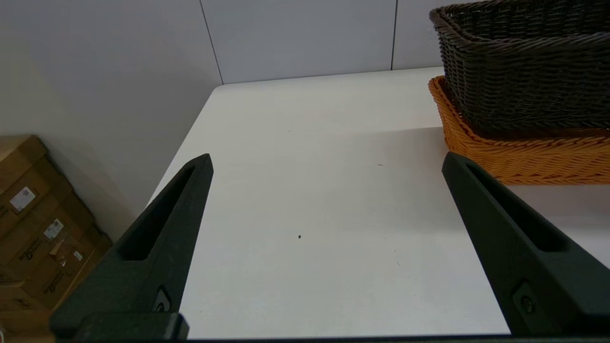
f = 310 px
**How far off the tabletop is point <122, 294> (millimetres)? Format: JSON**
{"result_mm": 235}

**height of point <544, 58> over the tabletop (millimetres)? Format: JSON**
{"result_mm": 173}

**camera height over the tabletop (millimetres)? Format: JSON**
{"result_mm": 292}

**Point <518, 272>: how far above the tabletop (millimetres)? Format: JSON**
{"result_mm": 217}

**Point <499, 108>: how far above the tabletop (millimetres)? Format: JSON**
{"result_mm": 118}

